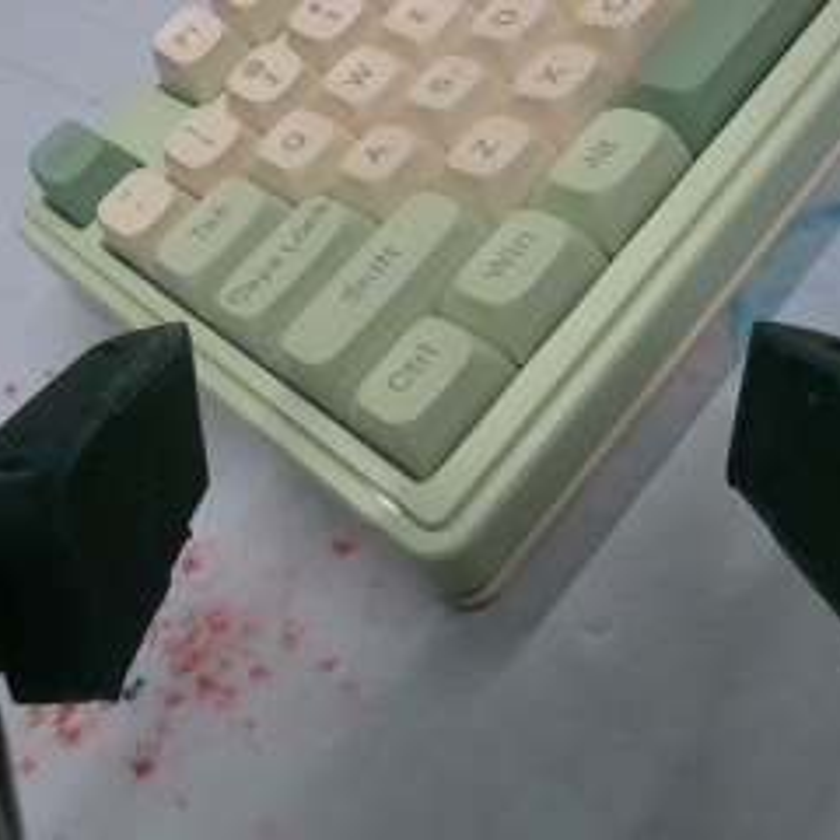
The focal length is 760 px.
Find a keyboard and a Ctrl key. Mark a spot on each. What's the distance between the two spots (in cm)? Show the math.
Keyboard: pixel (442, 201), depth ~ 12.6 cm
Ctrl key: pixel (432, 386), depth ~ 11.1 cm
Gap across the image ~ 3.2 cm
Depth gap = 12.6 - 11.1 = 1.5 cm
Distance = sqrt(gap across the image**2 + depth gap**2) = sqrt(3.2**2 + 1.5**2) = 3.5 cm
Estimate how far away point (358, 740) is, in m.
0.119
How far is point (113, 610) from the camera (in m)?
0.079
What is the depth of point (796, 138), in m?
0.123
